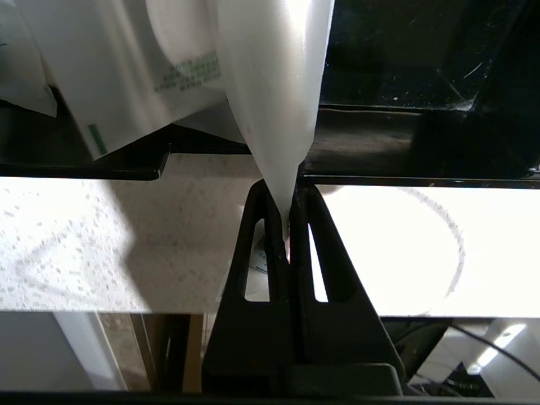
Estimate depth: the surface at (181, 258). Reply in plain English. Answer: It's roughly 8.6 inches from the lens.
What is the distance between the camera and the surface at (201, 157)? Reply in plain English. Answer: About 6.8 inches from the camera.
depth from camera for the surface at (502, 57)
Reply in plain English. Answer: Maybe 6.6 inches.
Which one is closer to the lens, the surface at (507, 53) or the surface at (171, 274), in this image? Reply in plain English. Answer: The surface at (507, 53) is closest.
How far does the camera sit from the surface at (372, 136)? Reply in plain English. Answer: 6.6 inches.
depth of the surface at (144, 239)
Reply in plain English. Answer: Around 8.1 inches.
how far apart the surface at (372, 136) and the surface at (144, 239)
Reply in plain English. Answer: Just about 5.3 inches.
